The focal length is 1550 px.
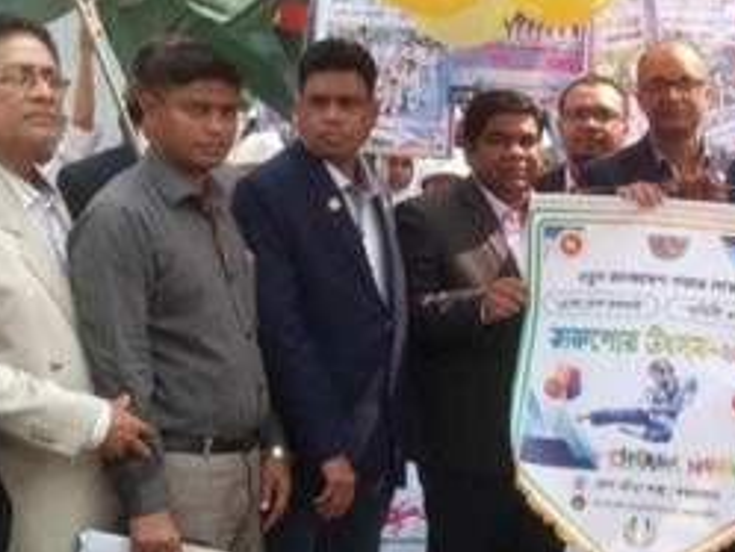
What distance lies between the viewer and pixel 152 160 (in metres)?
3.64

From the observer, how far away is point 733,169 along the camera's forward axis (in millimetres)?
4212

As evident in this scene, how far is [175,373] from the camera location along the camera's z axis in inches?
139

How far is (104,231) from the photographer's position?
11.3 ft

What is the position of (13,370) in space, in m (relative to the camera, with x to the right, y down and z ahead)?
(-0.72, 0.19, 3.28)

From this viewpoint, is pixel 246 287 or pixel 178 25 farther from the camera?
pixel 178 25

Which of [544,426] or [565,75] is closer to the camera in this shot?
[544,426]

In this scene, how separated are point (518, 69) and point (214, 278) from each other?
1.92 meters

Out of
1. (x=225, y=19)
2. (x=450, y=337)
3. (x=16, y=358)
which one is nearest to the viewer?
(x=16, y=358)

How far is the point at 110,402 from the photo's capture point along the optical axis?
333 cm

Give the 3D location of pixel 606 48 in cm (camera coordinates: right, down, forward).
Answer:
(84, -80, 538)

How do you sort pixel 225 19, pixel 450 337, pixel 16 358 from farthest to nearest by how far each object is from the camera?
pixel 225 19 → pixel 450 337 → pixel 16 358

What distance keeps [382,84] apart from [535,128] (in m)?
0.98

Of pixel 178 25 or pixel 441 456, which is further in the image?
pixel 178 25

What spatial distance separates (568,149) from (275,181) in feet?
3.23

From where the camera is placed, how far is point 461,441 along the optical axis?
4.27 meters

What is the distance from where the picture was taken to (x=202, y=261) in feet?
11.8

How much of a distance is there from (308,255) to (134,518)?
90 centimetres

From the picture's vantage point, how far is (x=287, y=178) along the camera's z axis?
4031 millimetres

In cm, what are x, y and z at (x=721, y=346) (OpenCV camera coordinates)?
(87, 17, 374)

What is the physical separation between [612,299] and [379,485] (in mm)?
831

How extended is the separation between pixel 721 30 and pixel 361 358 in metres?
2.27

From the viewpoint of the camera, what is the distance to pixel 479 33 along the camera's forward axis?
4.69 metres
